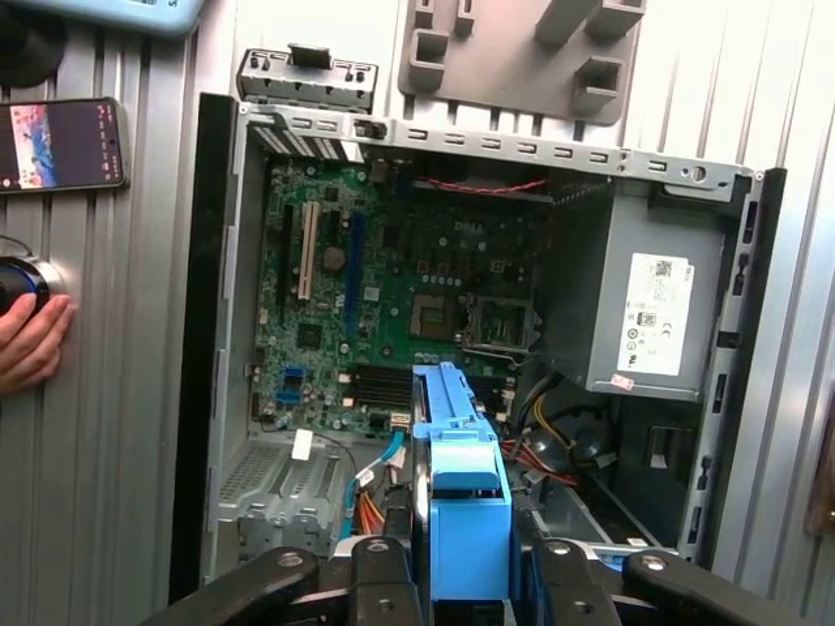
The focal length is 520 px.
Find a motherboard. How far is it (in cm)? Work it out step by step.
Location: (389, 274)
Endpoints: (260, 290), (534, 313)
Span in pixels = √((534 - 260)² + (313 - 290)²) = 275 px
True span ≈ 24.5 cm
Depth = focal length · true span / span in pixels = 520 · 24.5 / 275 = 46.3 cm
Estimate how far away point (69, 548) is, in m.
0.502
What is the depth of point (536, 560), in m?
0.104
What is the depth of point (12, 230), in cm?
46.6
